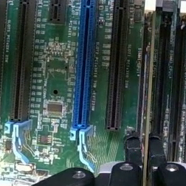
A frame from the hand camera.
What is the depth value of the ram @ (147, 82) (centimetres)? Digits only.
Answer:
18.0
What's the distance from my viewpoint to the spot at pixel (166, 107) (centimetres)? Digits only.
Answer:
18.1
If I'm looking through this camera, how far away is the spot at pixel (182, 69) (centimetres)? Digits only.
Answer:
17.5
Work out how far the spot at pixel (71, 18) is from the camera's viewpoint. Report lengths in centimetres. Digits only.
Answer:
18.9
